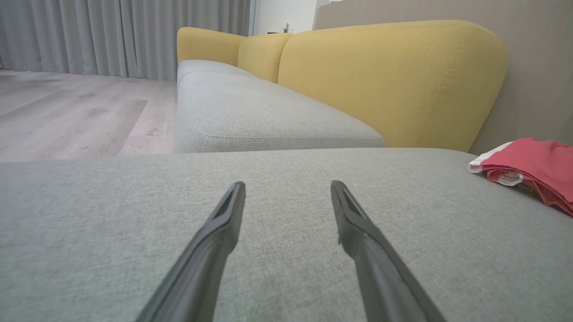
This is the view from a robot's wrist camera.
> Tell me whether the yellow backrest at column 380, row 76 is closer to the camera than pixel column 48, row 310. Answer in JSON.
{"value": false}
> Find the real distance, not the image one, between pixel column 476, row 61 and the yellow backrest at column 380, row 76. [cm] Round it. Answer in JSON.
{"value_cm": 25}
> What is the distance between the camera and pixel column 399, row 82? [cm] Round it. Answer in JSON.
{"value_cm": 65}
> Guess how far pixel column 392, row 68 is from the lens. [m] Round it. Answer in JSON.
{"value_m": 0.67}
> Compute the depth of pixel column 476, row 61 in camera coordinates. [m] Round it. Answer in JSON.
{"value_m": 0.54}
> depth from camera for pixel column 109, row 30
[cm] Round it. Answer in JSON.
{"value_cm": 247}
